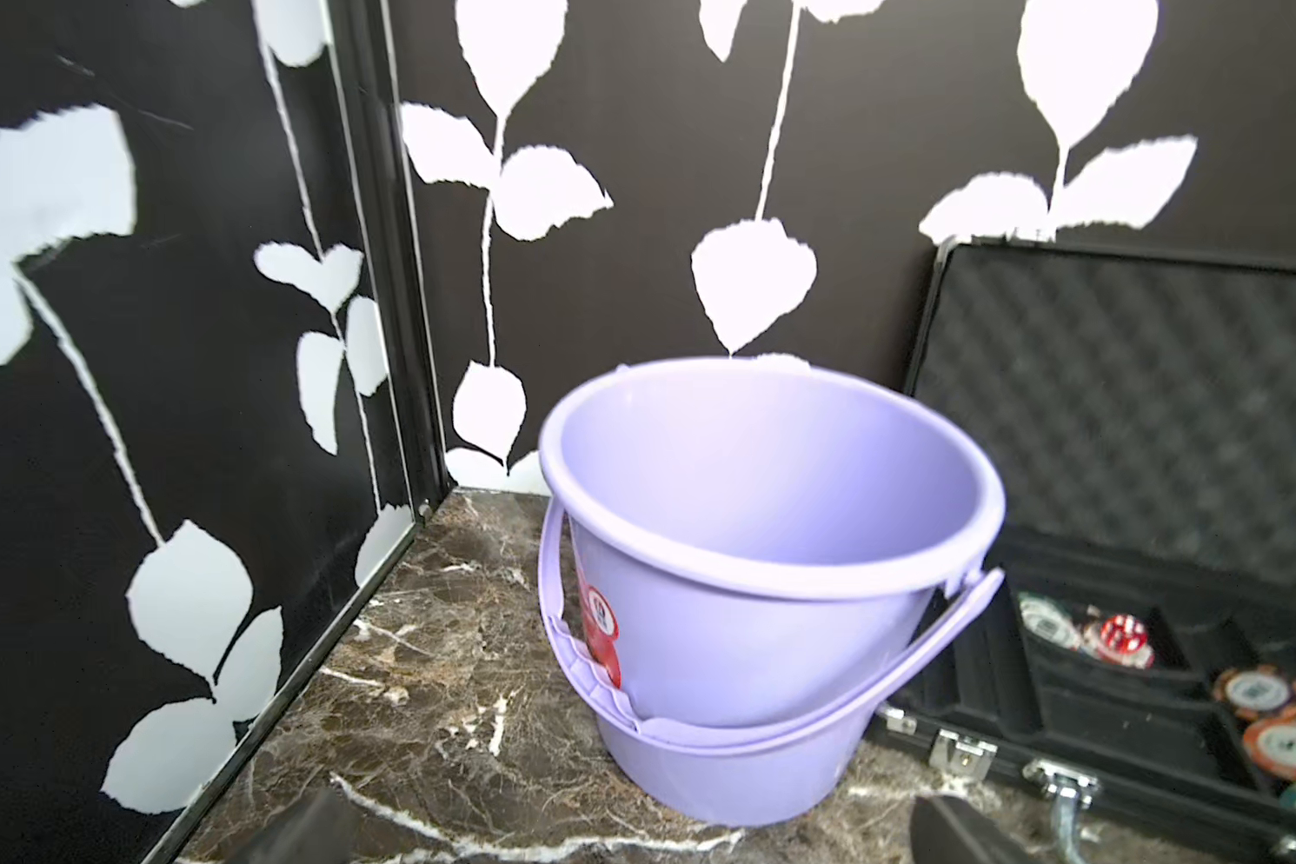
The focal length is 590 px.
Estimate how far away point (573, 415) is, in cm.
29.6
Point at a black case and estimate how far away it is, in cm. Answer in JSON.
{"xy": [1186, 402], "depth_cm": 41.4}
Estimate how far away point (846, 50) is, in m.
0.41
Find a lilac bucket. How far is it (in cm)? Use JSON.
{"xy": [774, 502], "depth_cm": 37.5}
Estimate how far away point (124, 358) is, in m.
0.30
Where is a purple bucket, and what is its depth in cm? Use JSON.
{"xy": [740, 774], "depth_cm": 26.8}
